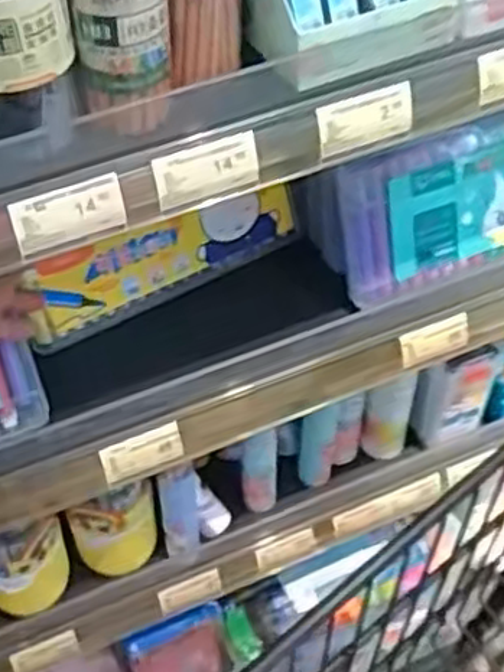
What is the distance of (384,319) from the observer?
74.8 centimetres

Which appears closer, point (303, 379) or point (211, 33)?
point (211, 33)

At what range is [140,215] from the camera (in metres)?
0.520

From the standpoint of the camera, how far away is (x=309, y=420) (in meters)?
0.905

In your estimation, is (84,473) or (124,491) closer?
(84,473)

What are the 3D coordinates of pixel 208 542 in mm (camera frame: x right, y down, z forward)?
(-46, 203, 908)

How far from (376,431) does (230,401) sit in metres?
0.303

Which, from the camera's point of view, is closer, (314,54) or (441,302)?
(314,54)

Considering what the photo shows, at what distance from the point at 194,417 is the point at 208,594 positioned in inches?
11.62

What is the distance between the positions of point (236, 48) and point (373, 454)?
569 millimetres

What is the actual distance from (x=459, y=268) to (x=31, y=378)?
37.0 centimetres

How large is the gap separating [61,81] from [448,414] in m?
0.608

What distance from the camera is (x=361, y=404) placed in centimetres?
93.1

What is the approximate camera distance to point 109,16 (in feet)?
1.435

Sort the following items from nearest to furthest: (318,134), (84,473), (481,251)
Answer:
(318,134), (84,473), (481,251)

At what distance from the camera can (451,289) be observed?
2.529ft

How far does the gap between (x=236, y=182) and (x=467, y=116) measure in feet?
0.549

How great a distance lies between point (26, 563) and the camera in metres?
0.792

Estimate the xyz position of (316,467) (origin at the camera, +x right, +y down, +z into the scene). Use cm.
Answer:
(6.4, 13.4, 95.0)

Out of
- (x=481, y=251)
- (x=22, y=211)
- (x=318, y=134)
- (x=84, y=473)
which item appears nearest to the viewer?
(x=22, y=211)

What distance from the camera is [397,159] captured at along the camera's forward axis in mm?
693

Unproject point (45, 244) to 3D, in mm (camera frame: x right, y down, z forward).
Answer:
(-119, -52, 491)

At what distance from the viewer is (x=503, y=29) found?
55.9 centimetres
